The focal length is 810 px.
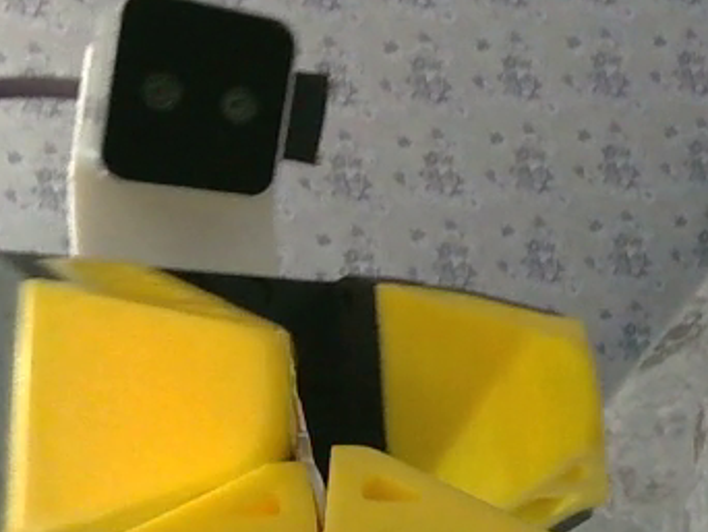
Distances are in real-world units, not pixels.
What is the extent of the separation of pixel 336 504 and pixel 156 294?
0.042m

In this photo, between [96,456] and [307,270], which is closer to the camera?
[96,456]

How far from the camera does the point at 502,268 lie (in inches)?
30.51

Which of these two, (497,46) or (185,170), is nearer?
(185,170)

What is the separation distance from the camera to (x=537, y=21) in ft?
2.446

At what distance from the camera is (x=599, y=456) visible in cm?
12.1

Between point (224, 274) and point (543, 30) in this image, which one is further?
point (543, 30)

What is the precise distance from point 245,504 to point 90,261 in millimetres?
67

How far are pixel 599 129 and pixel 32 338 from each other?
73.7 cm

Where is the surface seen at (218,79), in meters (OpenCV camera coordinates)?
(-0.031, -0.042, 0.178)

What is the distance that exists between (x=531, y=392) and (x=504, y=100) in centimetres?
65.7

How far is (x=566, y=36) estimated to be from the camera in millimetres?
752

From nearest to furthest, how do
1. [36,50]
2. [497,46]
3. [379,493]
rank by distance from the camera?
1. [379,493]
2. [36,50]
3. [497,46]

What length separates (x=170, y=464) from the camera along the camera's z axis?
0.306 ft

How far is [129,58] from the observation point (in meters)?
0.168

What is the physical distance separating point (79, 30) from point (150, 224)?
0.573 metres

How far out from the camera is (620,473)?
2.147 ft

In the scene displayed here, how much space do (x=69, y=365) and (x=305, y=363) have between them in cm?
8.6

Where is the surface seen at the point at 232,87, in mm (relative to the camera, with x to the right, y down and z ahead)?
(-28, -40, 180)

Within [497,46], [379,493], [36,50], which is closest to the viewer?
[379,493]

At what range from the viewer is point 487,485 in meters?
0.134

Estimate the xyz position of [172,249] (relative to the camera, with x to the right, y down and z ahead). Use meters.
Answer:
(-0.041, -0.004, 0.179)

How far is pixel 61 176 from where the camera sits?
0.695 metres
